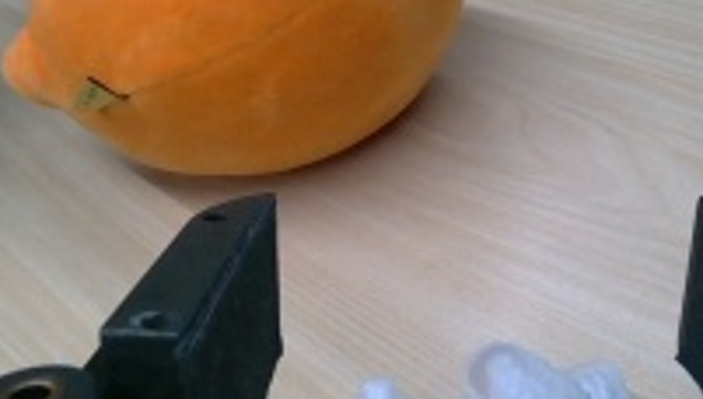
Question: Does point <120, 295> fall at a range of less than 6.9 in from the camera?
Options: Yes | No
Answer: No

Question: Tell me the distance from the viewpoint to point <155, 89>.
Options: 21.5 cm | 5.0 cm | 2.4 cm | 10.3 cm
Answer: 21.5 cm

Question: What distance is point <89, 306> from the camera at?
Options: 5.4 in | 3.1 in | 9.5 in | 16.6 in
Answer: 9.5 in

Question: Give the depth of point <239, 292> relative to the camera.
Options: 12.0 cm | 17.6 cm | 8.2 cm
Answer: 8.2 cm

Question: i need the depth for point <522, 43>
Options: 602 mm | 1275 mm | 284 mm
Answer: 284 mm

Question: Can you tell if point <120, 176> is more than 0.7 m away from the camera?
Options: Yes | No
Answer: No

